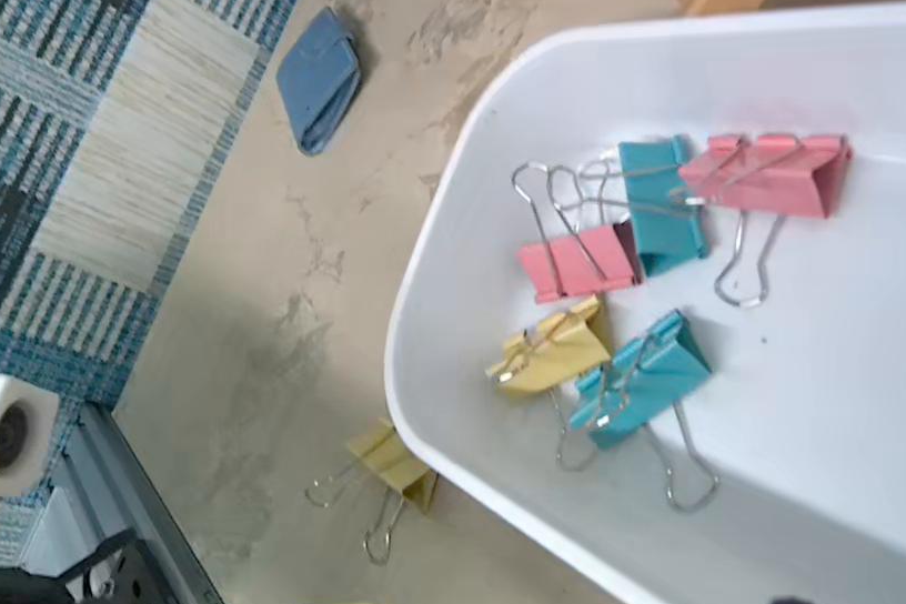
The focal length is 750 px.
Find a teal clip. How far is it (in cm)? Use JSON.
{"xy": [652, 375], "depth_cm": 26.7}
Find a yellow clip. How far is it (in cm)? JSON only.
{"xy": [563, 348], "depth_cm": 30.1}
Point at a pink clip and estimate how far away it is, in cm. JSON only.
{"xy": [778, 171], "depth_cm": 26.3}
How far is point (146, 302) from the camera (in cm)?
70.7
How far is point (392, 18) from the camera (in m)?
0.529
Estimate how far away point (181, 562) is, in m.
0.431
